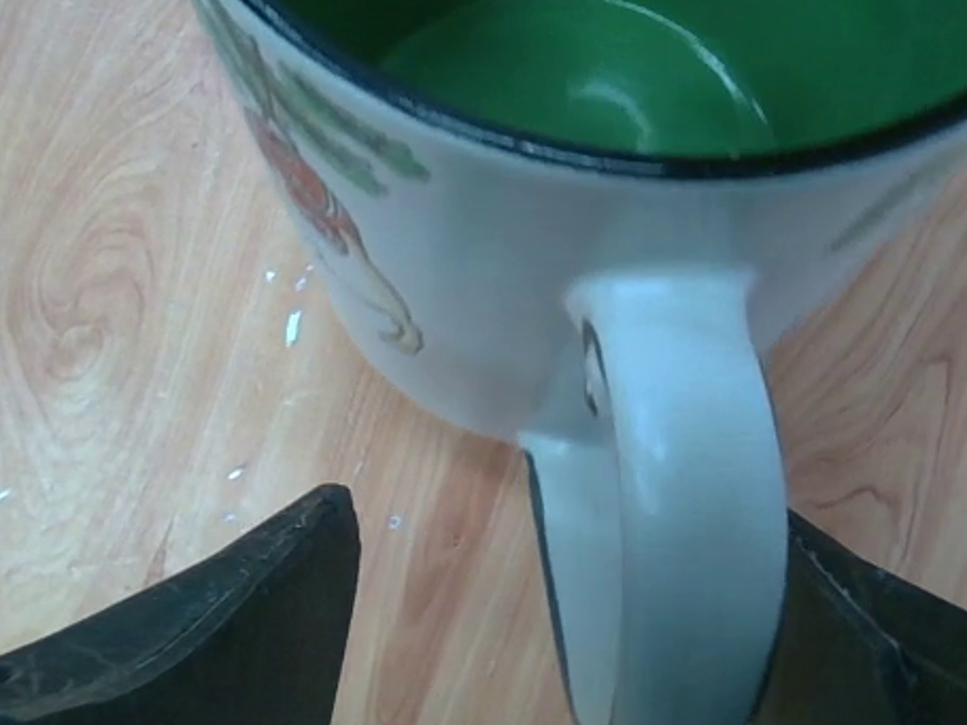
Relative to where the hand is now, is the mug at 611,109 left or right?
Right.
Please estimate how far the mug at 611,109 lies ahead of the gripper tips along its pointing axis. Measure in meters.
About 0.097 m.
